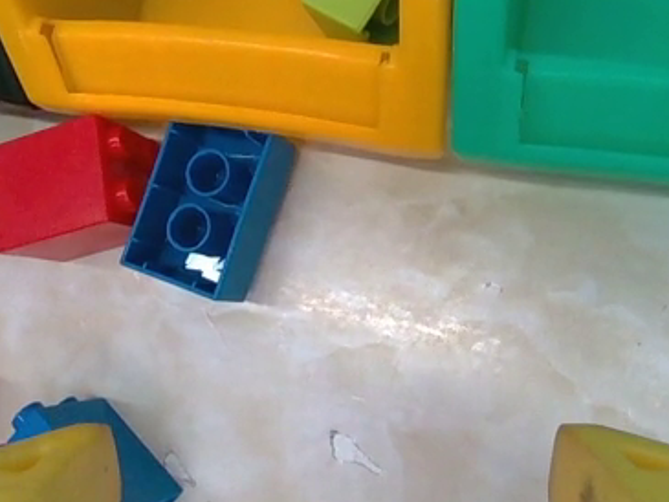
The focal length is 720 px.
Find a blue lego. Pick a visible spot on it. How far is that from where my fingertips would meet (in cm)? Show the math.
Where the fingertips would meet: pixel (335, 461), depth ≈ 9.3 cm
Blue lego: pixel (217, 185), depth ≈ 20.9 cm
Ahead = object depth - fingertip depth = 20.9 - 9.3 = 11.6 cm
Right of the fingertips ≈ -3.3 cm
Down from the fingertips ≈ -3.6 cm
Distance = sqrt(ahead^2 + right^2 + down^2) = sqrt(11.6^2 + (-3.3)^2 + (-3.6)^2) = 12.6 cm
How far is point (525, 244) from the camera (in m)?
0.193
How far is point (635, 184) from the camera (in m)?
0.188
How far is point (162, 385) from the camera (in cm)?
21.5
